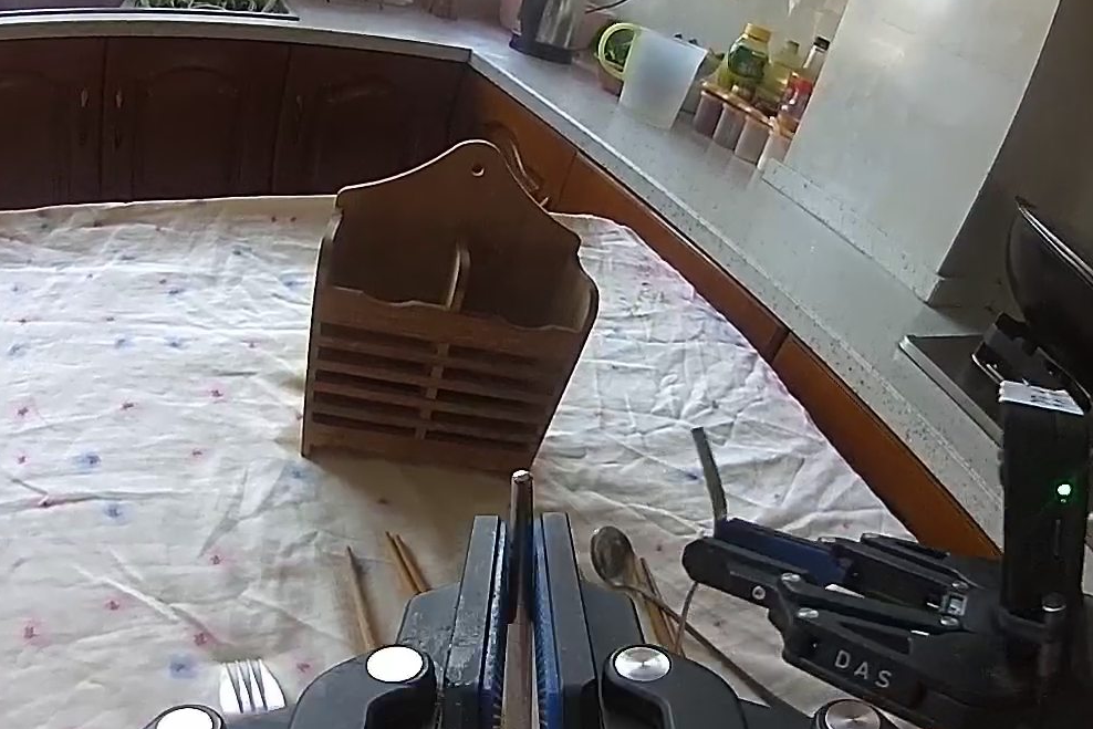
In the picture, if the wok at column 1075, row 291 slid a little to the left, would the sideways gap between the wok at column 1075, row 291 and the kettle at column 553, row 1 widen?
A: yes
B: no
B: no
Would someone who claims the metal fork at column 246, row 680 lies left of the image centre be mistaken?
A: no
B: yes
A: no
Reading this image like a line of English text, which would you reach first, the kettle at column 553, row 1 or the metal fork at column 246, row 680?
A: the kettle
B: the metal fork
B: the metal fork
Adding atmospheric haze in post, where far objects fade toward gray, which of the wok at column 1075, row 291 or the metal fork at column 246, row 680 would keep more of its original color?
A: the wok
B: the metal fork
B: the metal fork
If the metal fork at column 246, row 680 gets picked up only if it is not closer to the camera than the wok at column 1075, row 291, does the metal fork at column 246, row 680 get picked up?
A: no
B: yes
A: no
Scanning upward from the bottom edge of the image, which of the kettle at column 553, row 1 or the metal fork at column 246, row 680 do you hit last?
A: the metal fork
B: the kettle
B: the kettle
